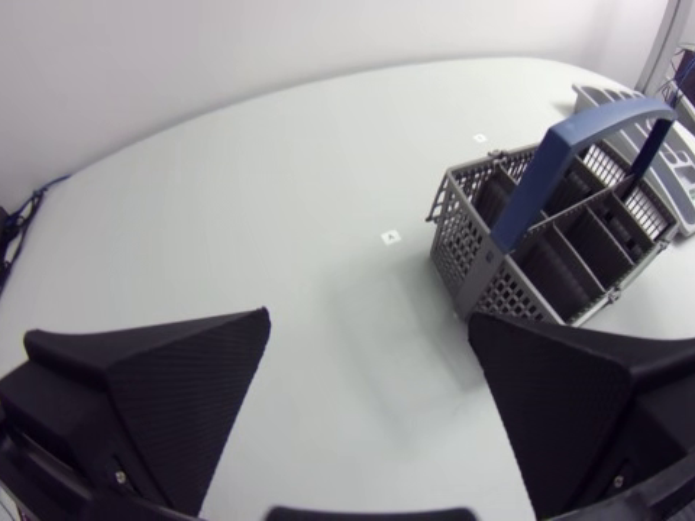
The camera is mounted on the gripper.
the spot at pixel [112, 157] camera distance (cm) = 46.8
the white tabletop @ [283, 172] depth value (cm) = 40.9
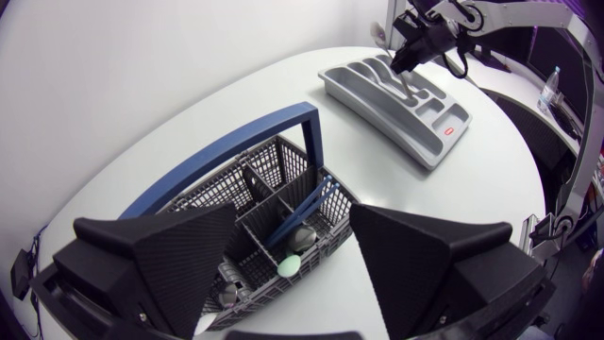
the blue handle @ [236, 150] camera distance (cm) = 14.7
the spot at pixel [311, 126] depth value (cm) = 19.1
